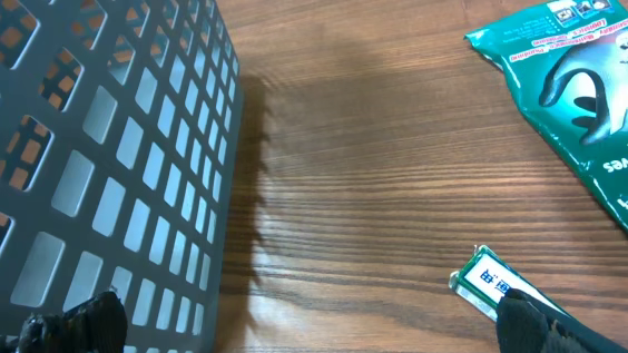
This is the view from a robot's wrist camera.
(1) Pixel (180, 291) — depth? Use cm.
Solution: That's 23.0 cm.
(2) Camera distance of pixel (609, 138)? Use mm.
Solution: I'd say 278 mm.
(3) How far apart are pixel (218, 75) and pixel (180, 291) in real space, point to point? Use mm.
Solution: About 186 mm, straight-line.
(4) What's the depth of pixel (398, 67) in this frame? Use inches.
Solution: Somewhere near 15.4 in.
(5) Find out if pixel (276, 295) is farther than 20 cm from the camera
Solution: Yes
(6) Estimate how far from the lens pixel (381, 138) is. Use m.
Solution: 0.351 m from the camera.
